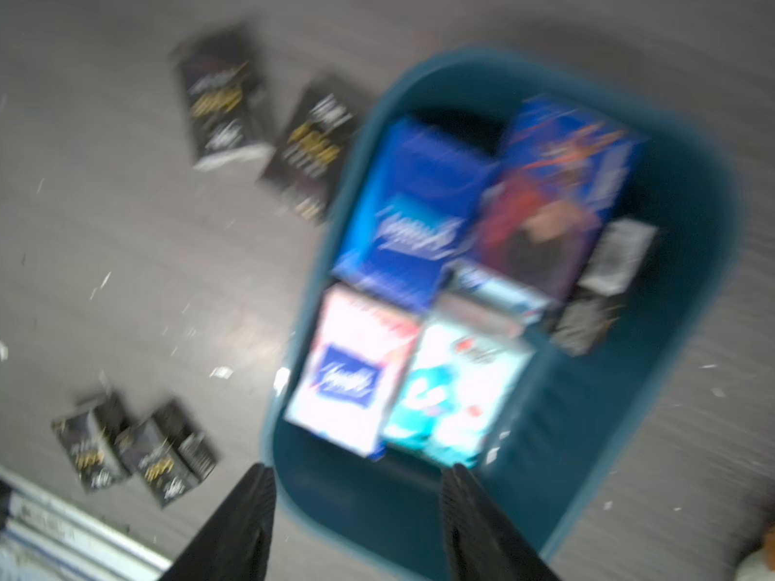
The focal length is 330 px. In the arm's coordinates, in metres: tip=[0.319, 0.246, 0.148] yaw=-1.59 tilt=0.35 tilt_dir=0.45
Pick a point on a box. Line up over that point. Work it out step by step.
Box: pixel (670, 301)
Where the gripper would land: (391, 373)
Gap right in the image ≈ 0.127 m
Gap up in the image ≈ 0.039 m
Image right, in the arm's axes = (cos(yaw), sin(yaw)) = (cos(-1.59), sin(-1.59)) = (-0.019, -1.000)
Image up, in the arm's axes = (-sin(yaw), cos(yaw)) = (1.000, -0.019)
Move = gap right × image right + gap up × image up = 0.127 × (-0.019, -1.000) + 0.039 × (1.000, -0.019) = (0.037, -0.128) m
Target = tip + move = (0.319, 0.246) + (0.037, -0.128) = (0.356, 0.118) m
Distance to move = √(0.037² + (-0.128)²) = 0.133 m
Already lined up (within 0.02 m)? 0.133 ≥ 0.02, so no
